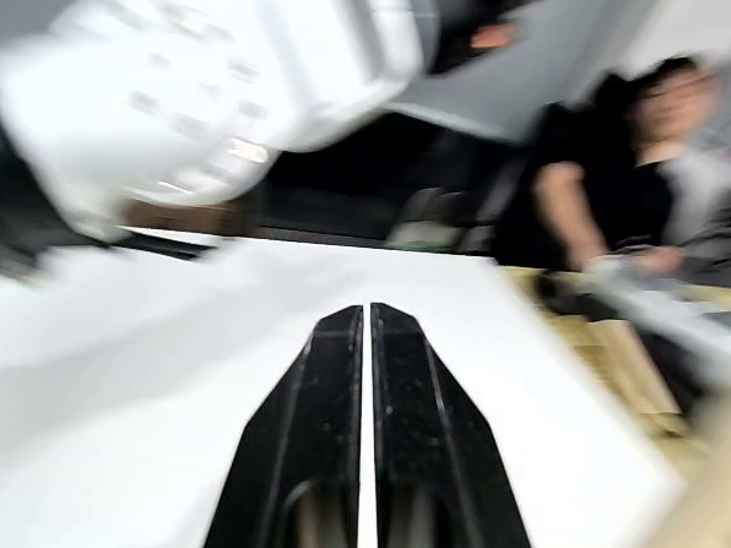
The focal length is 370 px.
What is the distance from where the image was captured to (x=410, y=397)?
6.2cm

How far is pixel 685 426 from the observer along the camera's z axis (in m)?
0.442

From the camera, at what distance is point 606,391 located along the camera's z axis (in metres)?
0.450

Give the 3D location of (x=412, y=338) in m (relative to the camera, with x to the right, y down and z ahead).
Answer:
(0.009, 0.013, 0.073)

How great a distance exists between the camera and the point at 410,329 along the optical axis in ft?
0.251

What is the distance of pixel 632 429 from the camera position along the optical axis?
40.8 centimetres

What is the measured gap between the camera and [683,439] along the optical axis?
425 millimetres

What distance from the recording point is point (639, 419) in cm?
43.0

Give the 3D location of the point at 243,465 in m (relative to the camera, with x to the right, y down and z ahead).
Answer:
(-0.019, 0.030, 0.057)

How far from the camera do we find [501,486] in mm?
55

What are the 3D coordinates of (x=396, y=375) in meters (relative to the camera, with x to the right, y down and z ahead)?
(0.006, 0.018, 0.065)

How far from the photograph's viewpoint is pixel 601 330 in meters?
0.555
